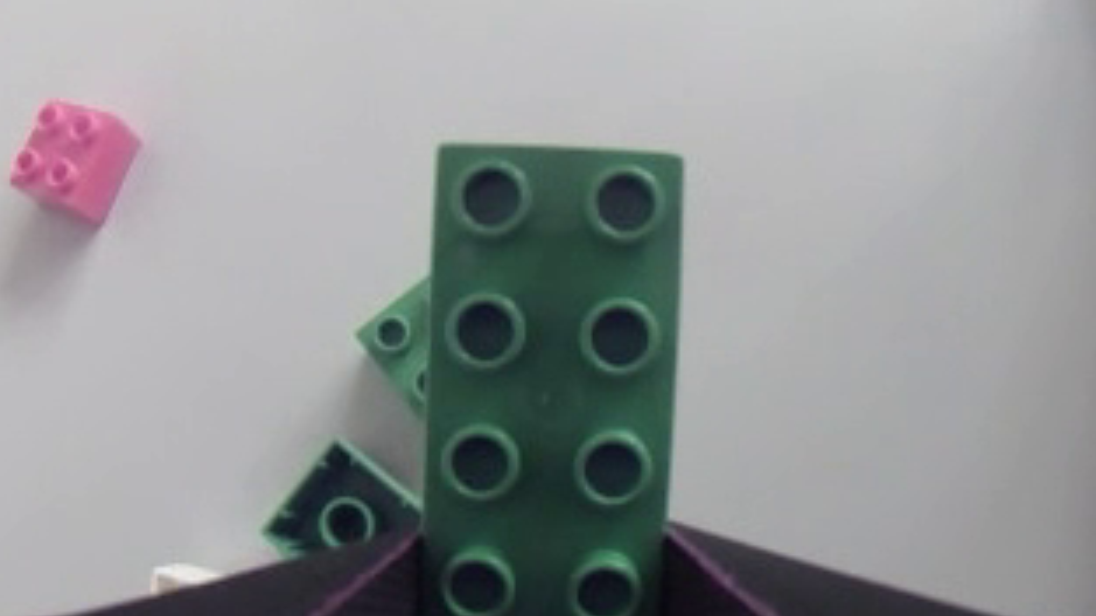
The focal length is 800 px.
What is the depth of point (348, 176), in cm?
22.5
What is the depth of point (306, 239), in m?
0.221
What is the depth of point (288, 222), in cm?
22.2
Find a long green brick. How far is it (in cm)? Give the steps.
Location: (555, 393)
Edge pixels: (432, 386), (673, 394)
Apparent span = √((673 − 432)² + (394 − 386)²) = 241 px
True span ≈ 2.9 cm
Distance = focal length × true span / apparent span = 800 × 2.9 / 241 = 9.6 cm
